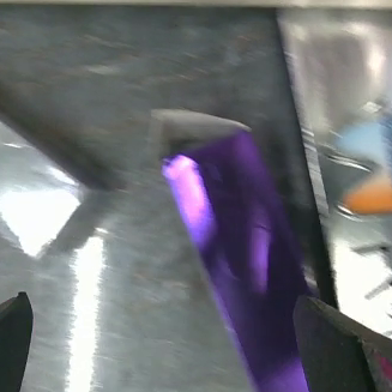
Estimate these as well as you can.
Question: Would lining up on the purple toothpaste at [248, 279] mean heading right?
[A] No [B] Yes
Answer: B

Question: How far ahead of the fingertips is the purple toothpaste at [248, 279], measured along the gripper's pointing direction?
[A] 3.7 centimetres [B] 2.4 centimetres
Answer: A

